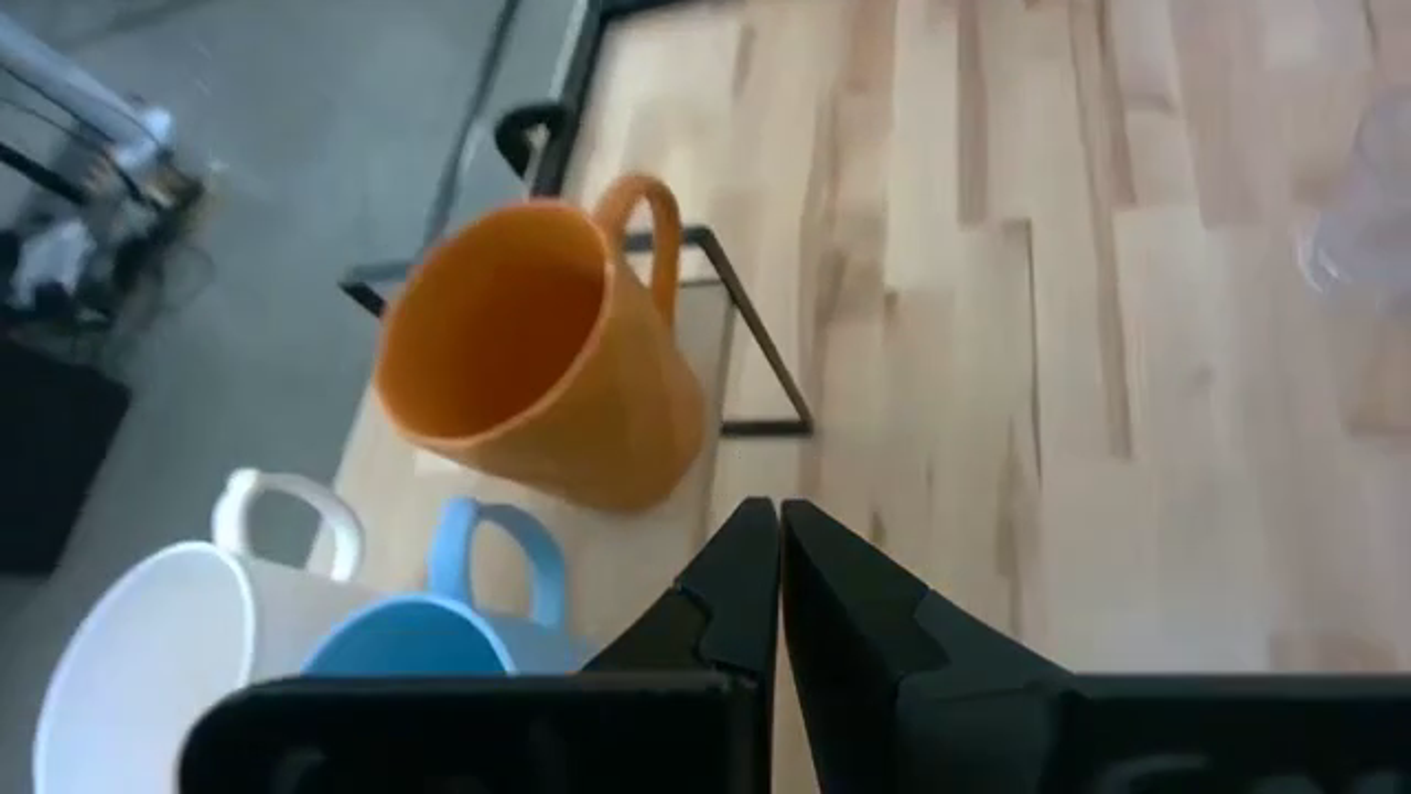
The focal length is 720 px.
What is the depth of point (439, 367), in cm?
24.1
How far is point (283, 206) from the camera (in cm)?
250.1
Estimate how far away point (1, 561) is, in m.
2.014
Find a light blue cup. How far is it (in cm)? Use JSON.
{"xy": [419, 636], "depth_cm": 20.0}
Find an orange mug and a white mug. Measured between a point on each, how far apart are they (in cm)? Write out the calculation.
Orange mug: at (512, 387), depth ≈ 26.3 cm
White mug: at (212, 618), depth ≈ 21.7 cm
Difference across the image ≈ 10.8 cm
Depth difference = 26.3 - 21.7 = 4.6 cm
Total distance = √(difference across the image² + depth difference²) = √(10.8² + 4.6²) = 11.7 cm
